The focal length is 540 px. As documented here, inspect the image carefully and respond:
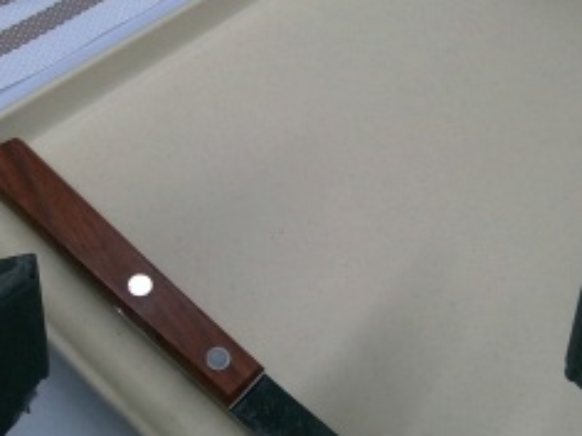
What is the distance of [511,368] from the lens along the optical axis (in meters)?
0.151

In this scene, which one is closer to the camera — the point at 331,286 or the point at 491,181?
the point at 331,286

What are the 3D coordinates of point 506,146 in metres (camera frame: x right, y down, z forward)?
(0.077, -0.025, 0.198)

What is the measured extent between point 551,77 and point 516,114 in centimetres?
3.1

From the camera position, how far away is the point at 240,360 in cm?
13.0

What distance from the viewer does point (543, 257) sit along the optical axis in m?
0.174

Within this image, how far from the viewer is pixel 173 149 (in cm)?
17.3

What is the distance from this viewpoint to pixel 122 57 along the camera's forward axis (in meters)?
0.178

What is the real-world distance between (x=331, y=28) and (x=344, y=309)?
12.1cm

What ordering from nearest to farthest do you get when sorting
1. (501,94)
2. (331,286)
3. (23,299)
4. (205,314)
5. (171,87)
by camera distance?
(23,299), (205,314), (331,286), (171,87), (501,94)

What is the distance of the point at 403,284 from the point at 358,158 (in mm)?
47

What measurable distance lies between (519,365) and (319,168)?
8.4cm

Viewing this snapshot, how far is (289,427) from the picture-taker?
0.126 metres

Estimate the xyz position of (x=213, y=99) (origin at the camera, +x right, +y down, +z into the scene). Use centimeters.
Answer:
(-2.7, -4.1, 18.7)

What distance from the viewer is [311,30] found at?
215 millimetres

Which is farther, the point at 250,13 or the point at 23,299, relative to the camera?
the point at 250,13

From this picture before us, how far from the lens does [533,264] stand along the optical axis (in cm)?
17.1

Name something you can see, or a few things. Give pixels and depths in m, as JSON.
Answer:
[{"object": "knife", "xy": [144, 296], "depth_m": 0.134}, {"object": "tray", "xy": [479, 166], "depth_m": 0.191}]
